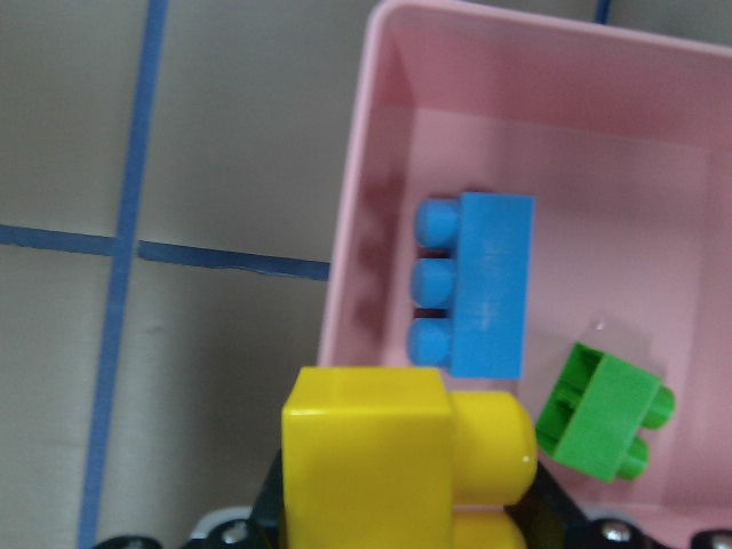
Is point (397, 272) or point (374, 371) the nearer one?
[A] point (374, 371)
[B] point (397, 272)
A

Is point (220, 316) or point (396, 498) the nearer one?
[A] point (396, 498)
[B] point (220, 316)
A

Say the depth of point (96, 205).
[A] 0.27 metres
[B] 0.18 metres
A

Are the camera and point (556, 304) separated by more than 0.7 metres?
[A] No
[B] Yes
A

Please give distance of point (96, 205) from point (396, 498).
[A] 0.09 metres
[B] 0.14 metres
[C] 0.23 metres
C

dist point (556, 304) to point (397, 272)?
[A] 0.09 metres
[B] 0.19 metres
A

